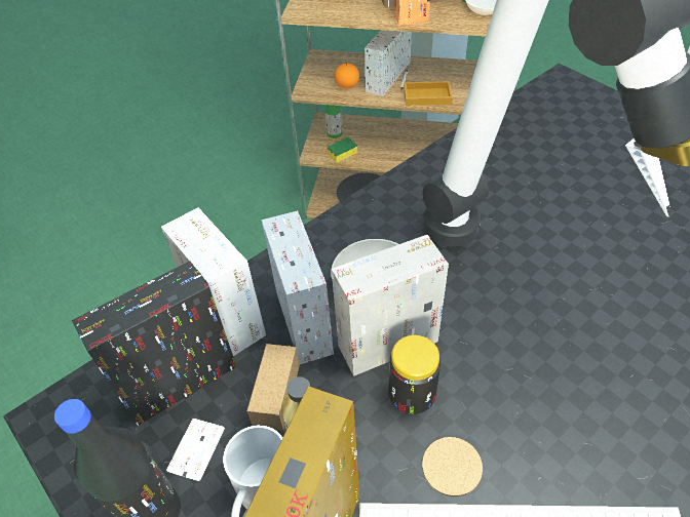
Q: Along the viewing direction, how far away is the box seen at column 299, row 286 (mm)? Just the number.
A: 861
Q: How far from the camera would you say the coaster seen at column 452, row 467 is (mm)? Just the number.
A: 870
Q: Along the optical axis, what's the offset from the bottle seen at column 116, row 466 to the jar seen at column 414, row 373 (mm)? Just the number.
A: 159
Q: What distance is point column 458, row 131 from the camera at (mm)? Just the number.
A: 976
Q: Work out how far point column 502, row 110 is from the camera's viewpoint. Use mm. Just the number.
A: 908
